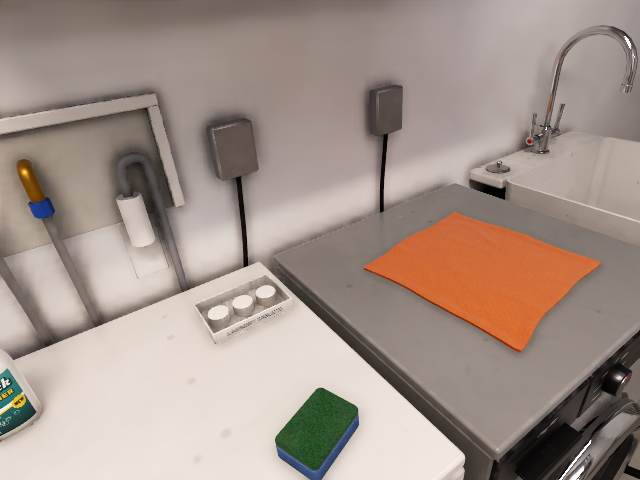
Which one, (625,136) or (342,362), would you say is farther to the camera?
(625,136)

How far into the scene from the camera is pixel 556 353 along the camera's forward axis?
0.601m

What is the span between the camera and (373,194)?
3.394ft

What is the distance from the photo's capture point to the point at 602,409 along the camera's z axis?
2.580 ft

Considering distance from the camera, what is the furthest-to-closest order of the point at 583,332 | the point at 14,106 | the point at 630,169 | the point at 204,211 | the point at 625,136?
1. the point at 625,136
2. the point at 630,169
3. the point at 204,211
4. the point at 583,332
5. the point at 14,106

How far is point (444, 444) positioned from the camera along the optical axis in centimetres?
49.3

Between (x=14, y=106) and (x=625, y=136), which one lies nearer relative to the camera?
(x=14, y=106)

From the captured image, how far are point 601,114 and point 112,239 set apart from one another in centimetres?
173.8

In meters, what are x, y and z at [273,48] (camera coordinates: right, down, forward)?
(-0.085, -0.352, 0.746)

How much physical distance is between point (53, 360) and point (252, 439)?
0.388 m

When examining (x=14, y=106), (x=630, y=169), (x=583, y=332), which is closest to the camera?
(x=14, y=106)

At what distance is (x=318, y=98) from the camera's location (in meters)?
0.839

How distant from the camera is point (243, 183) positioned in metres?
0.817

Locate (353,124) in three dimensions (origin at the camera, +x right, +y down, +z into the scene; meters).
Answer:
(0.075, -0.260, 0.915)

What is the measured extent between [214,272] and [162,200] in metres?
0.204

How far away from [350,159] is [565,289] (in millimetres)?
511

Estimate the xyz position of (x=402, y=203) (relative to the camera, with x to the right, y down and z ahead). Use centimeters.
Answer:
(22.5, -10.0, 111.0)

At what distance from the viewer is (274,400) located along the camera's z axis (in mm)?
568

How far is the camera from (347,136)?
0.918 metres

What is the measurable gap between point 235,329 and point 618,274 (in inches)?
27.59

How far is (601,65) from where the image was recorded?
1.418m

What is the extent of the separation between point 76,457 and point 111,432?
4.5 cm

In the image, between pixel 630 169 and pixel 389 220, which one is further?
pixel 630 169
